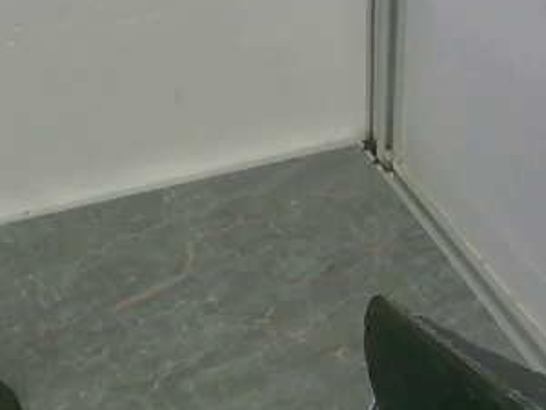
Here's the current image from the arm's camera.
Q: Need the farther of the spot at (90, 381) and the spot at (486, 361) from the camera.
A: the spot at (90, 381)
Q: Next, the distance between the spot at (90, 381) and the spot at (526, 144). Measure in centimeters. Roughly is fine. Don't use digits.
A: thirty-eight centimetres
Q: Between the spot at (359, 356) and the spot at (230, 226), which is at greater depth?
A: the spot at (230, 226)
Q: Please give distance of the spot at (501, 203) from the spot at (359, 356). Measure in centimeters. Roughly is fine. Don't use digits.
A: eighteen centimetres
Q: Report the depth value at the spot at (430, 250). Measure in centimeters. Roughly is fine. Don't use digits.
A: sixty-four centimetres
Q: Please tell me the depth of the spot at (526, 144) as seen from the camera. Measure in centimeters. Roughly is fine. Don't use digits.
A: fifty-six centimetres
